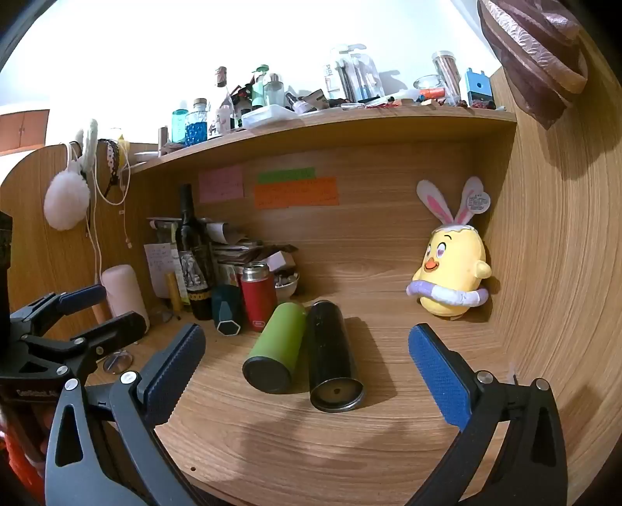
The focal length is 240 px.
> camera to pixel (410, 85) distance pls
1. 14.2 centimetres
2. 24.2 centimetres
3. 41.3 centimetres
3
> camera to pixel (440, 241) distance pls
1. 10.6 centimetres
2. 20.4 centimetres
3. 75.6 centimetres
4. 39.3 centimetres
4
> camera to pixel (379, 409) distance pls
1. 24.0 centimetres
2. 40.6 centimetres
1
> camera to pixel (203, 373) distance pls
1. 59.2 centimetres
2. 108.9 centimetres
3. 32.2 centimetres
3
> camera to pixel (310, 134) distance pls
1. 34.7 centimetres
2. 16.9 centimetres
1
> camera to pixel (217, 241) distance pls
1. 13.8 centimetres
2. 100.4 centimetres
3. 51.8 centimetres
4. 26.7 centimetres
3
